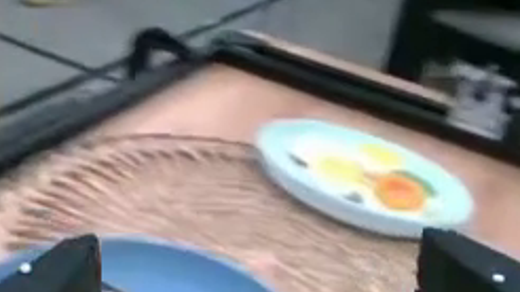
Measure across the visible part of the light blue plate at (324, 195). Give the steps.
Real size ≈ 17.8 cm
Edges: (256, 145), (471, 217)
Size in the image = sqrt((471 - 256)^2 + (217 - 145)^2) = 227 px
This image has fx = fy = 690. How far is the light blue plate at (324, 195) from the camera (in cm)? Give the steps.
Depth = focal length * real size / size in the image = 690 * 17.8 / 227 = 54.1 cm
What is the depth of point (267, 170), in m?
0.565
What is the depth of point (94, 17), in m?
3.539
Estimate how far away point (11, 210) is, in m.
0.456
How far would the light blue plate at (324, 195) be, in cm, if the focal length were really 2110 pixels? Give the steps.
Depth = focal length * real size / size in the image = 2110 * 17.8 / 227 = 165.5 cm
